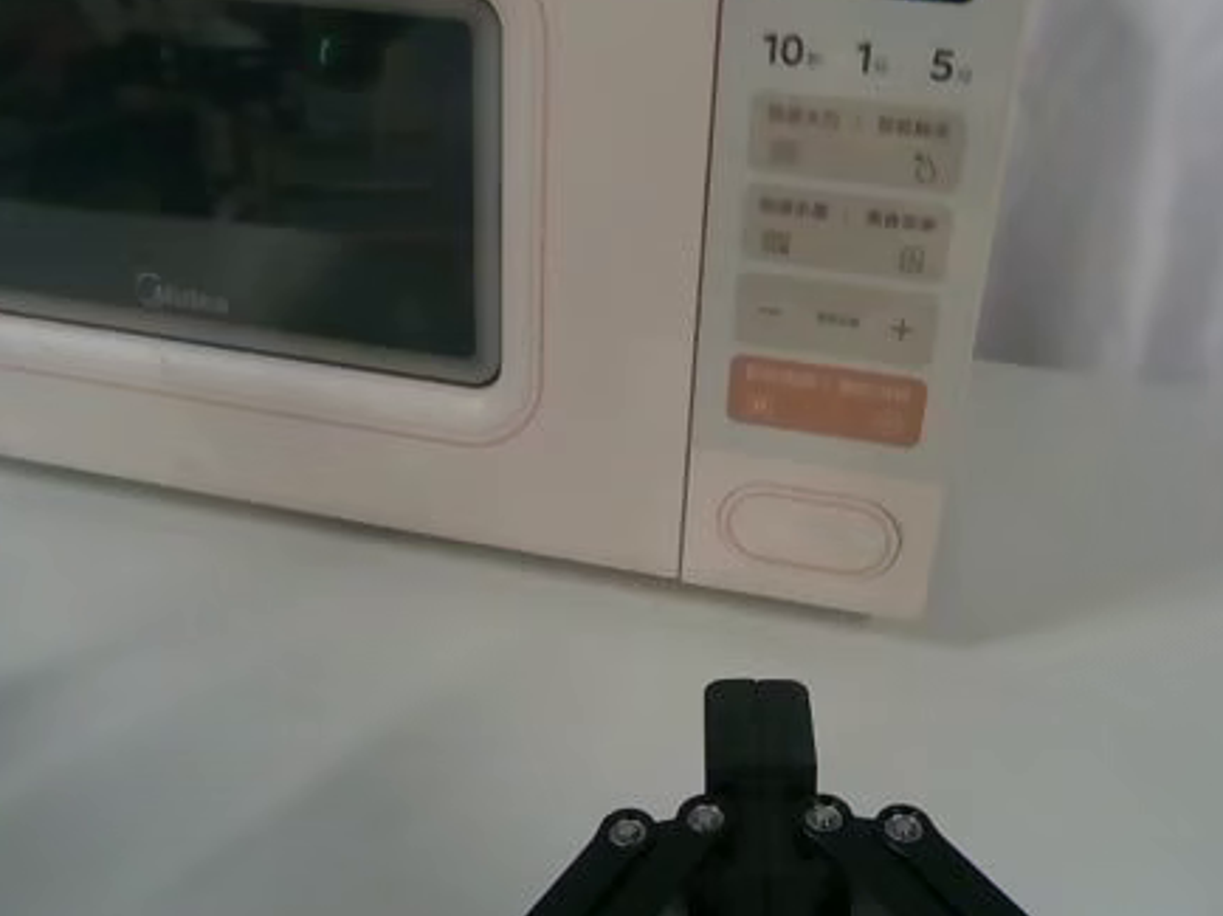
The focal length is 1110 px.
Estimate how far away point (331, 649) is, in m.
0.349
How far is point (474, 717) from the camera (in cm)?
32.7
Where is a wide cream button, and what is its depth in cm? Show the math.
Position in the image: (812, 531)
Opposite edges: (719, 517), (900, 543)
Size in pixels = √((900 - 719)² + (543 - 517)²) = 183 px
True size ≈ 5.8 cm
Distance from the camera = focal length × true size / size in pixels = 1110 × 5.8 / 183 = 35.2 cm
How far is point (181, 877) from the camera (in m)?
0.271
